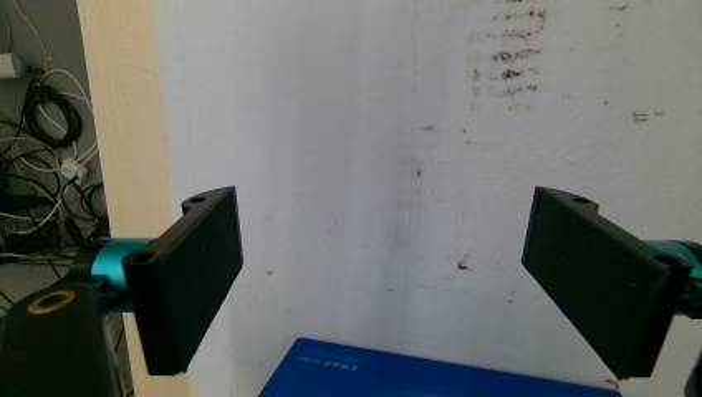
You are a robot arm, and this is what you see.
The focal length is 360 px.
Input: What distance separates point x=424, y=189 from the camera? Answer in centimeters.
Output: It's about 25.5 centimeters away.
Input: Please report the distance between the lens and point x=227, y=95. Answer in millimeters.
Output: Depth: 274 millimeters.
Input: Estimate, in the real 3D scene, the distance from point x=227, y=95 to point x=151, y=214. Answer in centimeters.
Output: Somewhere around 14.7 centimeters.
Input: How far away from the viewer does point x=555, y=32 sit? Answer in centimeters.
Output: It's roughly 21.6 centimeters from the lens.
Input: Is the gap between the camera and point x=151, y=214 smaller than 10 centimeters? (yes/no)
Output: No
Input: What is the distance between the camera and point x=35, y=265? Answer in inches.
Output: Somewhere near 49.4 inches.
